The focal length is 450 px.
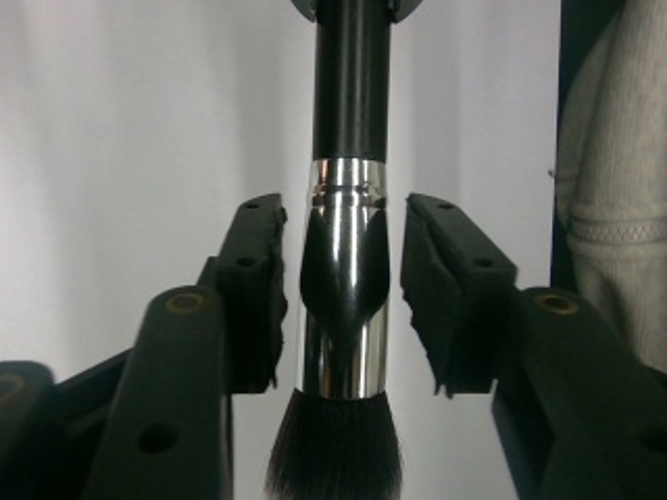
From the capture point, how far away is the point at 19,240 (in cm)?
18.5

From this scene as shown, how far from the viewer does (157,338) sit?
0.063 meters

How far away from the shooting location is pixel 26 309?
189 mm

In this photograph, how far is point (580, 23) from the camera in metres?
0.230

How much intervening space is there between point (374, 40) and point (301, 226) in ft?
0.369

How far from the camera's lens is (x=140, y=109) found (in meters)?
0.180

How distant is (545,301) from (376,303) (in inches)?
1.23

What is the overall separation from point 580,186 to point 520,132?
0.066 metres

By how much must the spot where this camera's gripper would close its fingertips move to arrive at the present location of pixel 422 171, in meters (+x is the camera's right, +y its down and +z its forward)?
(0.032, -0.034, 0.078)

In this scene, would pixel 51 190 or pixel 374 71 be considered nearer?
pixel 374 71

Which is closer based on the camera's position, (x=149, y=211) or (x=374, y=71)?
(x=374, y=71)

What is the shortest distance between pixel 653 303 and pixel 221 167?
0.219m

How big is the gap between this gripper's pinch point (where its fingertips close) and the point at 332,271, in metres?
0.023

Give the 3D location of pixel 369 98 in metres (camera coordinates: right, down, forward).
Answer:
(0.007, -0.028, 0.085)

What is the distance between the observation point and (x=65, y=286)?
0.620ft

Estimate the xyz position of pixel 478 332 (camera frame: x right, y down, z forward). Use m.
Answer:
(0.024, 0.014, 0.075)

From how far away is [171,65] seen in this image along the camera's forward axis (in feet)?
0.584

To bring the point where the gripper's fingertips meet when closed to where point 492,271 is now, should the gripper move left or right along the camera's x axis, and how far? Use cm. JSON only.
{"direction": "right", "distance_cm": 2.1}

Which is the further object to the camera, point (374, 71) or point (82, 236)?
point (82, 236)

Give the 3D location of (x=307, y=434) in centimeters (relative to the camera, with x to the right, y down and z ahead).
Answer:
(-0.5, 3.7, 8.9)

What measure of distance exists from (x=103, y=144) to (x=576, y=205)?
8.90 inches

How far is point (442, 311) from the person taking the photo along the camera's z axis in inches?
3.10

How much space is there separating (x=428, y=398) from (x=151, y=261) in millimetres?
137

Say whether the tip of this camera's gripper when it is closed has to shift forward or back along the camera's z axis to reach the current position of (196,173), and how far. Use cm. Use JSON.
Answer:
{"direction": "forward", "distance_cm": 7.3}

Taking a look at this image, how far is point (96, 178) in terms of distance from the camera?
0.600 feet
